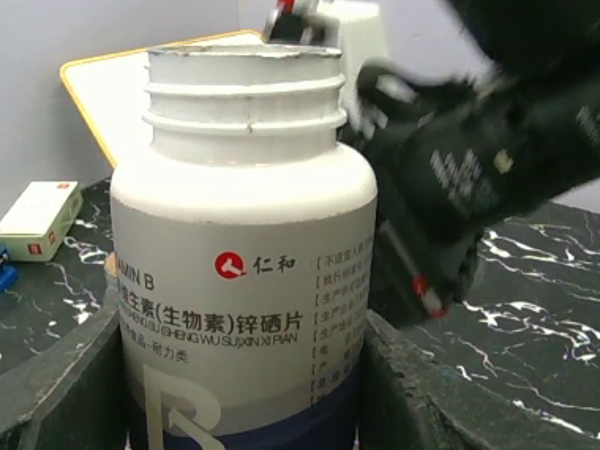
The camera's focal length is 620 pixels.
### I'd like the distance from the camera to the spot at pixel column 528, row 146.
approx. 0.244m

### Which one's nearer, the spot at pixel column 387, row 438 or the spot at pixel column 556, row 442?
the spot at pixel column 556, row 442

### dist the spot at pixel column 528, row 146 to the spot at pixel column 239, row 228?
approx. 0.179m

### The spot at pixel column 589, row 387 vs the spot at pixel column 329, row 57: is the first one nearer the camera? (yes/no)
no

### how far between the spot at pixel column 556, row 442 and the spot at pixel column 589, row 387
approx. 0.432m

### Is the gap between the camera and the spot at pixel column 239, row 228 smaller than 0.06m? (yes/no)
no

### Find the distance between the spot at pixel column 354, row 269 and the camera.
approx. 0.110m

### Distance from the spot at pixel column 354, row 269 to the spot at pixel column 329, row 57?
approx. 0.036m

